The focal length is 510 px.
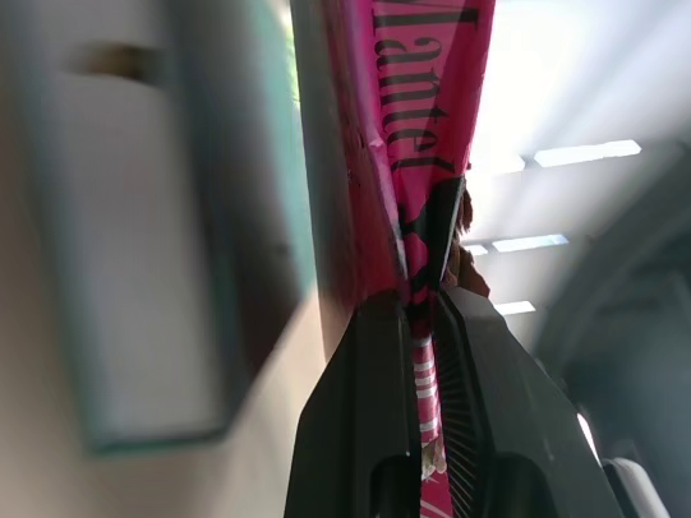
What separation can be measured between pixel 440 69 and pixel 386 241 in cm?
2.9

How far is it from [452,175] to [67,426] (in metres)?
0.09

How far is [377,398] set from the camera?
0.07 meters

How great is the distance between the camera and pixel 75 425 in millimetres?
101

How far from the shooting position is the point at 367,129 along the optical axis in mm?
81

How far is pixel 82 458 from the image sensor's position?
0.10 meters

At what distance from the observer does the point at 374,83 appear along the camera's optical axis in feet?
0.26

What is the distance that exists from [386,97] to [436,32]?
1.3 cm

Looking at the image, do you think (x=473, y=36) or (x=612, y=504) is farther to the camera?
(x=473, y=36)

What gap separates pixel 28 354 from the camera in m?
0.09

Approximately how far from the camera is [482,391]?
0.07 meters

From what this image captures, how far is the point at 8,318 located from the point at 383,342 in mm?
65

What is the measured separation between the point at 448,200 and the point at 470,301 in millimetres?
17

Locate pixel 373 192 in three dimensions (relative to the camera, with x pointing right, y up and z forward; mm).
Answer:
(5, 11, 83)

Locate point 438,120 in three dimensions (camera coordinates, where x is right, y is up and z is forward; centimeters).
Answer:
(1.5, 2.2, 8.1)

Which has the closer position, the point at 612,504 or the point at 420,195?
the point at 612,504

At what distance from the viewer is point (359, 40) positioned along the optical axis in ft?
0.26

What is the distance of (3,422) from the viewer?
0.08m

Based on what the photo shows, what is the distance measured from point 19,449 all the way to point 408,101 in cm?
8.7

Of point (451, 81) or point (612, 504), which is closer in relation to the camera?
point (612, 504)

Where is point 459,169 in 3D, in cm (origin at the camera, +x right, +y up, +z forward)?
(1.9, 1.5, 8.2)
